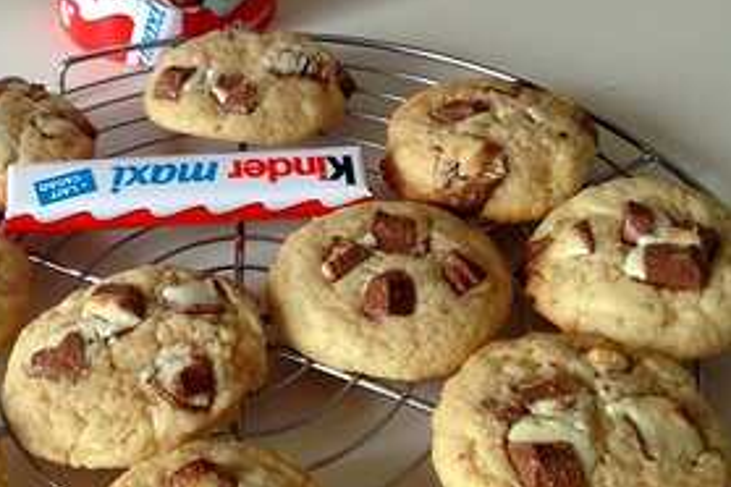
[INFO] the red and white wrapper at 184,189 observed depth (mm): 640
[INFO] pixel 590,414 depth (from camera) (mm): 566
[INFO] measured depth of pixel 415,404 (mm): 602
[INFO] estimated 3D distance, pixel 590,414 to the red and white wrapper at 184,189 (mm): 149
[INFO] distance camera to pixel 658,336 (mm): 593
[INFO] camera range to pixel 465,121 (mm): 651
